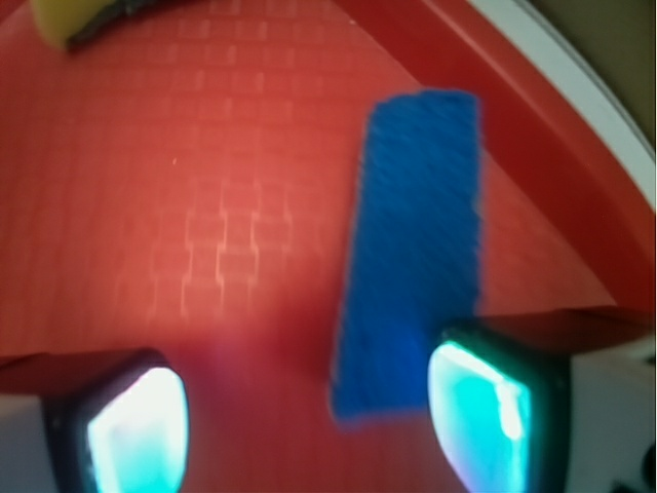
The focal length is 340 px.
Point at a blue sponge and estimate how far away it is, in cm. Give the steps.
Location: (416, 247)
Edges: (394, 412), (439, 91)
Apparent span = sqrt((439 - 394)**2 + (412 - 91)**2) = 324 px
Physical span ~ 10.2 cm
Distance = focal length * physical span / apparent span = 340 * 10.2 / 324 = 10.7 cm
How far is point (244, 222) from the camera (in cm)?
11.0
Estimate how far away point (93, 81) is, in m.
0.112
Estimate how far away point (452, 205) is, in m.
0.105
